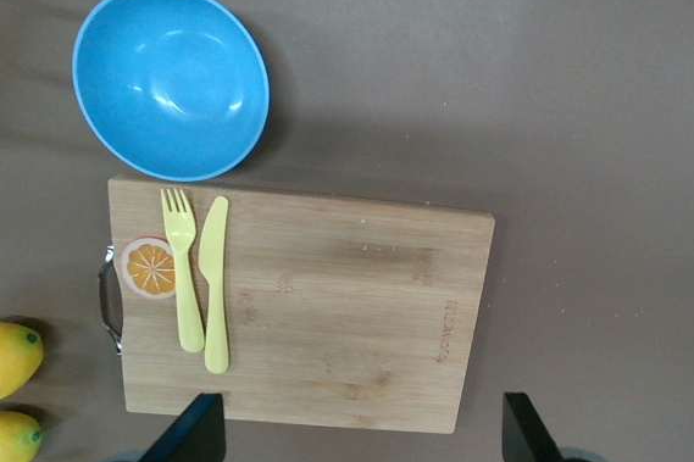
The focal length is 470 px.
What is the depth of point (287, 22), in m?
0.367
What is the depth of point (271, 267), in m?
0.418
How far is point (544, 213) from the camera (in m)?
0.428
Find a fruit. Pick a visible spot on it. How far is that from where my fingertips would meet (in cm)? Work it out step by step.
Where the fingertips would meet: at (364, 403), depth ≈ 16.4 cm
Fruit: at (20, 341), depth ≈ 40.7 cm
Forward = object depth − fingertip depth = 40.7 − 16.4 = 24.3 cm
Right of the fingertips ≈ -31.5 cm
Down from the fingertips ≈ 4.0 cm
Straight-line distance = √(forward² + right² + down²) = √(24.3² + (-31.5)² + 4.0²) = 40.0 cm
